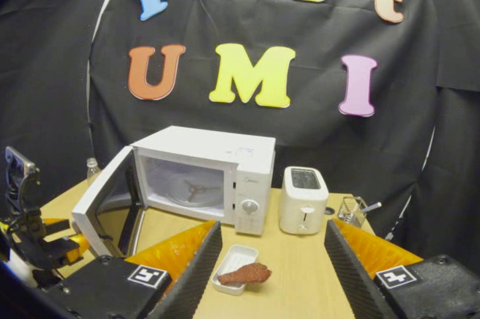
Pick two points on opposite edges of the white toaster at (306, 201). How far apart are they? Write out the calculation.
Physical size: about 12.9 cm
Opposite edges: (281, 198), (326, 204)
Size in the image = sqrt((326 - 281)^2 + (204 - 198)^2) = 45 px
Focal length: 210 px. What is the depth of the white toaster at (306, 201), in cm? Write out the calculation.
Depth = focal length * physical size / size in the image = 210 * 12.9 / 45 = 60.2 cm
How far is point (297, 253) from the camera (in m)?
0.502
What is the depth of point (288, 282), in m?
0.393
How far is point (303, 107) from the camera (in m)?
0.903
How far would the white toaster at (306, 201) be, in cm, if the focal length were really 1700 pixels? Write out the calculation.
Depth = focal length * physical size / size in the image = 1700 * 12.9 / 45 = 487.3 cm
